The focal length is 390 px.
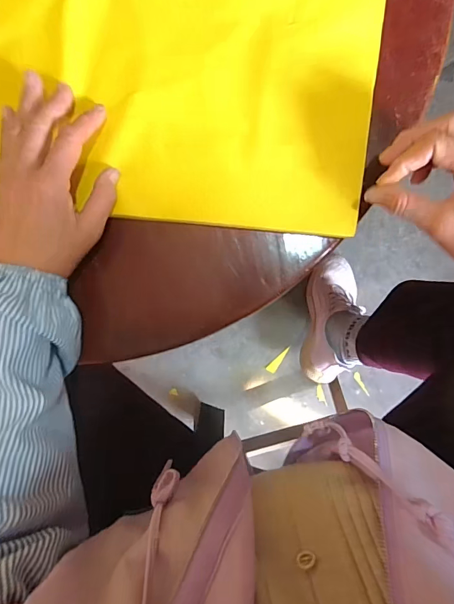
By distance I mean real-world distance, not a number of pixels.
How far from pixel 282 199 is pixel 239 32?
0.15 m

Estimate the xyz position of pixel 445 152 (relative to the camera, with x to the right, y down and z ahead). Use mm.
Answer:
(158, -109, 283)

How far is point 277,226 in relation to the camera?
36.8cm

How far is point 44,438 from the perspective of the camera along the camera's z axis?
0.31 metres

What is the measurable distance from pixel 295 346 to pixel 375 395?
0.696ft

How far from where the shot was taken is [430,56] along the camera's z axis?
0.35m

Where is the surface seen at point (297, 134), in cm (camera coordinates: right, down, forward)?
(6.4, -15.2, 35.4)

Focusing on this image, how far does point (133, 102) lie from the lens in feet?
1.16

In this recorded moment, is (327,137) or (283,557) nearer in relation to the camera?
(283,557)

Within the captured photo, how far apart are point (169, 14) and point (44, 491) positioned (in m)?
0.41

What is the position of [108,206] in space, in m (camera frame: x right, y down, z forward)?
(-0.106, -0.085, 0.349)

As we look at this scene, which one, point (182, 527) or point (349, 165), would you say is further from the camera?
point (349, 165)

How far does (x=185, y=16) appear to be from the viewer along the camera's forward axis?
13.67 inches

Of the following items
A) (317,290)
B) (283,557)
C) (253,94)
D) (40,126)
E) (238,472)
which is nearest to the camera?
(283,557)

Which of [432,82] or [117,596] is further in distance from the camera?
[432,82]

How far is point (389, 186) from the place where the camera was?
31.3 centimetres

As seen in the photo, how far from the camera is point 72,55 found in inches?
13.91

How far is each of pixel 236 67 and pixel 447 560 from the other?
1.278 ft

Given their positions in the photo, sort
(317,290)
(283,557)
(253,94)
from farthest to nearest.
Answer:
(317,290) → (253,94) → (283,557)

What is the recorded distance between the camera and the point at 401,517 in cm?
21.8

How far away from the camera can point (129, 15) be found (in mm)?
347

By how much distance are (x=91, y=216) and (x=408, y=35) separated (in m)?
0.33

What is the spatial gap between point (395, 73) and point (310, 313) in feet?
1.74
